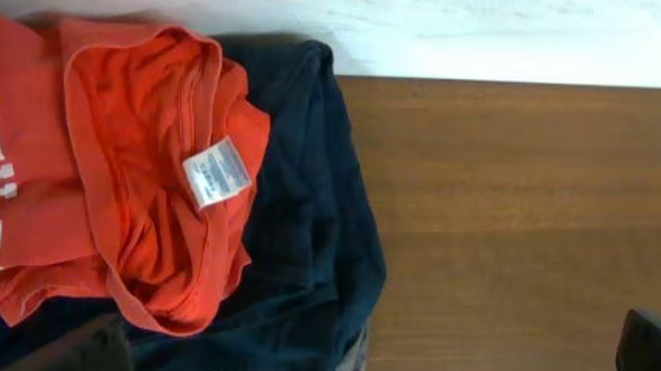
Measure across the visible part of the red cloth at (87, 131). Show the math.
Physical size ≈ 17.1 cm
Opposite edges: (77, 296), (94, 21)
Size in pixels = √((94 − 77)² + (296 − 21)²) = 276 px
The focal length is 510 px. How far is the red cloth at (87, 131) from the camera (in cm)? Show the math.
Distance = focal length × physical size ÷ size in pixels = 510 × 17.1 ÷ 276 = 31.6 cm
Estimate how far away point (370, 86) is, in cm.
47.2
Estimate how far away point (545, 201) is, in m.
0.466
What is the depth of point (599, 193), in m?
0.481
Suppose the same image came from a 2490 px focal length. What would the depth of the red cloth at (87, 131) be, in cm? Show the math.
Distance = focal length × physical size ÷ size in pixels = 2490 × 17.1 ÷ 276 = 154.3 cm
